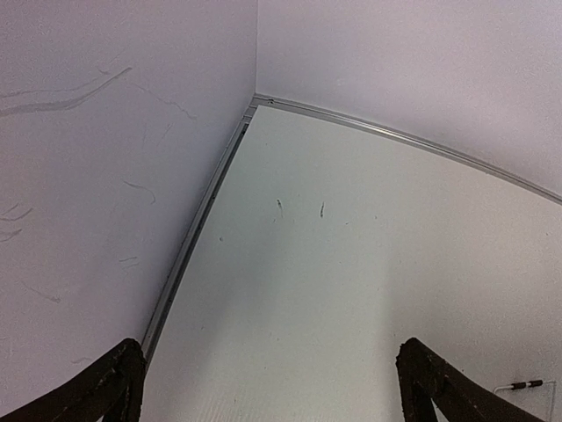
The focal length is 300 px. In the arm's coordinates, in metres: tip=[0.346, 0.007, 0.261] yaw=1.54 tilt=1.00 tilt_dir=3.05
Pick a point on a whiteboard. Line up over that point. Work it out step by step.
Whiteboard: at (349, 242)
Going straight down, the gripper lands at: (254, 367)
Gap right in the image ~ 0.128 m
Gap up in the image ~ 0.166 m
Image right, in the arm's axes = (cos(yaw), sin(yaw)) = (cos(1.54), sin(1.54)) = (0.031, 1.000)
Image up, in the arm's axes = (-sin(yaw), cos(yaw)) = (-1.000, 0.031)
Move = gap right * image right + gap up * image up = 0.128 * (0.031, 1.000) + 0.166 * (-1.000, 0.031) = (-0.162, 0.133) m
Goal = tip + move = (0.346, 0.007) + (-0.162, 0.133) = (0.184, 0.140) m
Length of the move = sqrt((-0.162)**2 + 0.133**2) = 0.210 m
Already lined up (within 0.02 m)? 0.210 >= 0.02, so no
